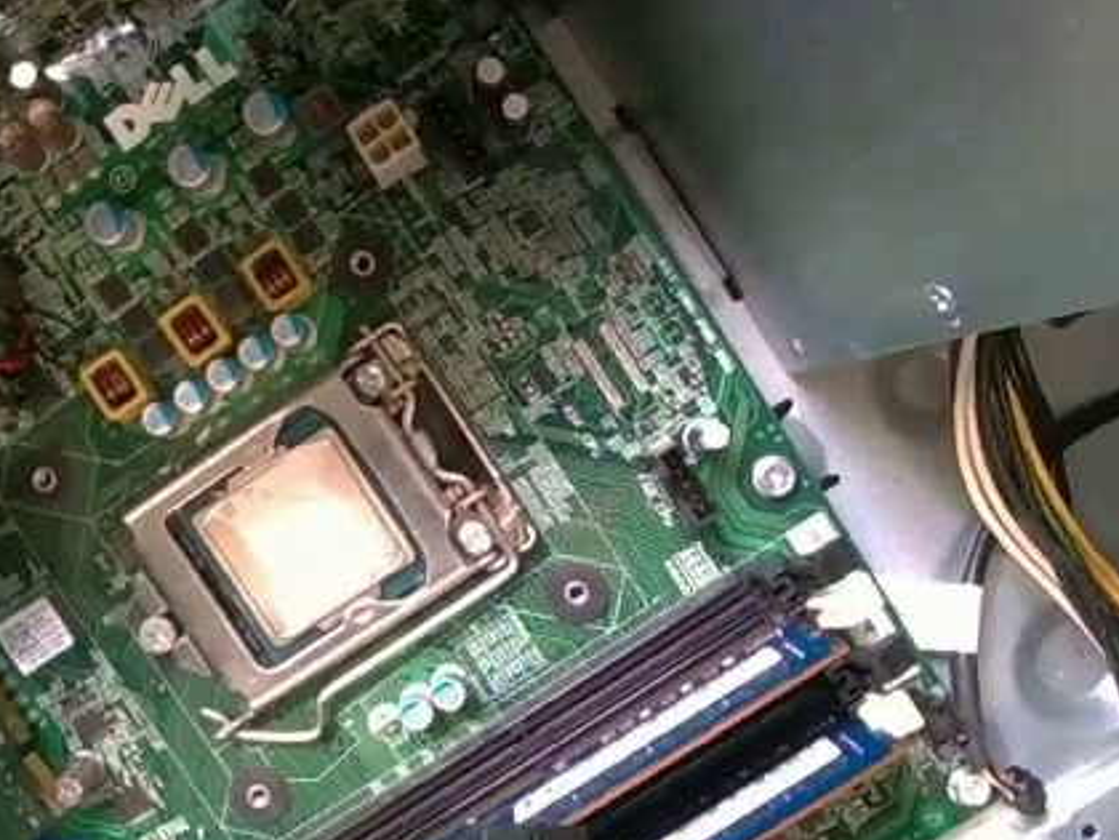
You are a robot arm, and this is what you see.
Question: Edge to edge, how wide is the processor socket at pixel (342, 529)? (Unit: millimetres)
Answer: 68 millimetres

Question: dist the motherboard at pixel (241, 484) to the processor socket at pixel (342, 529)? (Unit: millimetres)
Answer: 21 millimetres

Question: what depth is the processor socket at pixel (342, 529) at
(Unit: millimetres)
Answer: 199 millimetres

